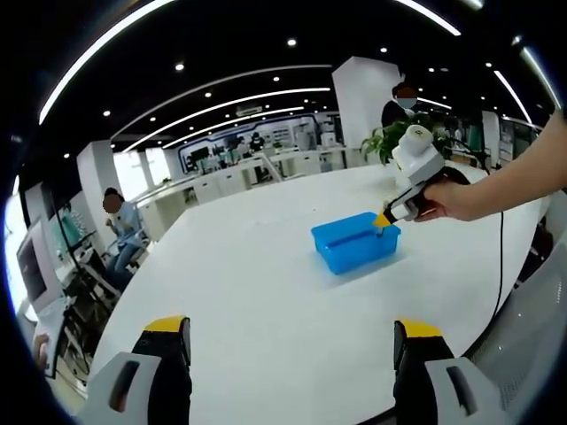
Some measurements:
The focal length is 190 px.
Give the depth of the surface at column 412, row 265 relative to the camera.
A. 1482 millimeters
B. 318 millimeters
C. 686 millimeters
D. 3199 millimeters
B
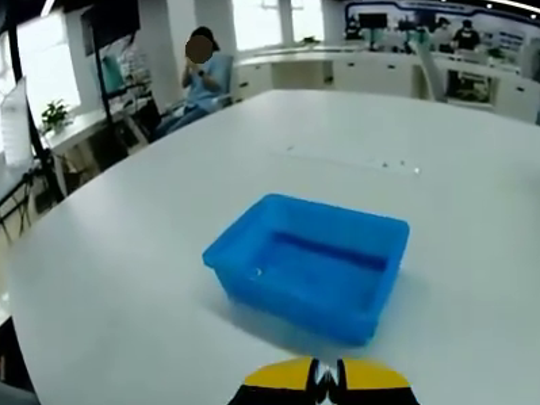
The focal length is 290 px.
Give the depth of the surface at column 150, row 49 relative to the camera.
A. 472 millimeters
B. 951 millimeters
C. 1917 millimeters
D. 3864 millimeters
D
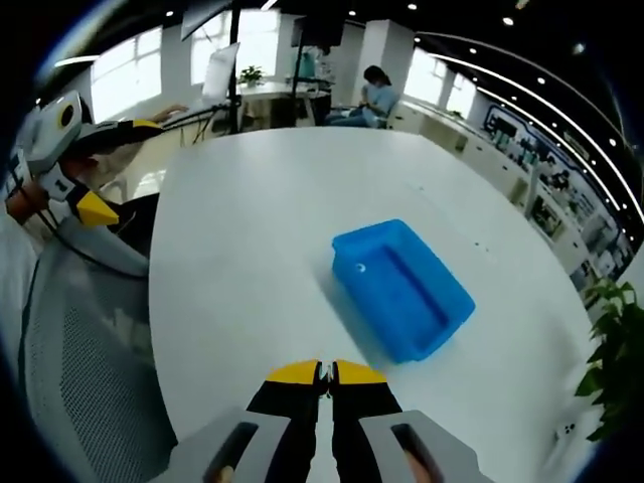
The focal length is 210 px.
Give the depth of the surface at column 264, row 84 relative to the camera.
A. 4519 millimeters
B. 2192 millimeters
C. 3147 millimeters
B
